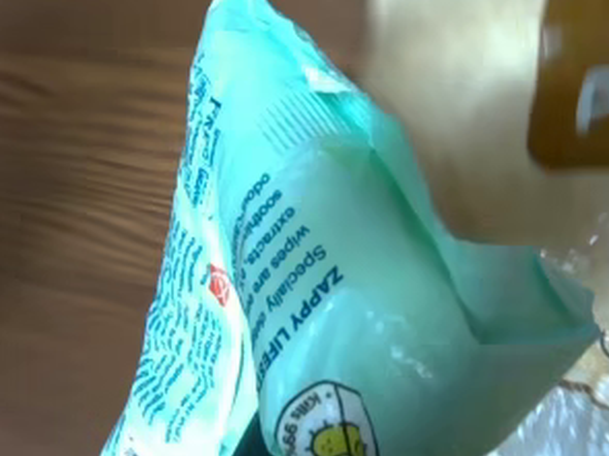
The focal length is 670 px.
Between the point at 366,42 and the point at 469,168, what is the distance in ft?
0.14

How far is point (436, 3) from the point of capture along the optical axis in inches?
6.23

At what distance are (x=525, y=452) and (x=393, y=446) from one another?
0.362 ft

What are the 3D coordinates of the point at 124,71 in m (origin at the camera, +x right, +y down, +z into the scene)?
(-0.055, -0.049, 0.209)

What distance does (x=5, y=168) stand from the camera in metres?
0.24

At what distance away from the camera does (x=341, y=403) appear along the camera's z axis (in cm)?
6.4

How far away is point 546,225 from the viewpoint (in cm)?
15.3

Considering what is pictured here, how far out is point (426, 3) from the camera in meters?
0.16

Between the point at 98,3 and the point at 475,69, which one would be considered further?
the point at 98,3

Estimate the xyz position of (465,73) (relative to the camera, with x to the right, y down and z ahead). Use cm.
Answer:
(3.9, -3.7, 15.7)

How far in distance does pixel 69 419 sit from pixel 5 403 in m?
0.03

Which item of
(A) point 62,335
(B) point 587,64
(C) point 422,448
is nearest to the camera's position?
(C) point 422,448

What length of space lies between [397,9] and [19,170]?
0.477ft

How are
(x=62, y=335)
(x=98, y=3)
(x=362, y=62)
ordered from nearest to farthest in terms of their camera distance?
(x=362, y=62) → (x=98, y=3) → (x=62, y=335)

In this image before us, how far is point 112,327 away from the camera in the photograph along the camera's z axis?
0.726ft

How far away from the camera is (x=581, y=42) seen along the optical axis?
0.14m

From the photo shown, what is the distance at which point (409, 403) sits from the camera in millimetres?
64

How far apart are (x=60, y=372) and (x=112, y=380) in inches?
0.92

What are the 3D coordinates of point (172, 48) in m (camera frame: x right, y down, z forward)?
(-0.039, -0.054, 0.199)

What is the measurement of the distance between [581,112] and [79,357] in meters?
0.17

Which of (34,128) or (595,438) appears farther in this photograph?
(34,128)

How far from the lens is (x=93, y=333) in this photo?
0.23 meters
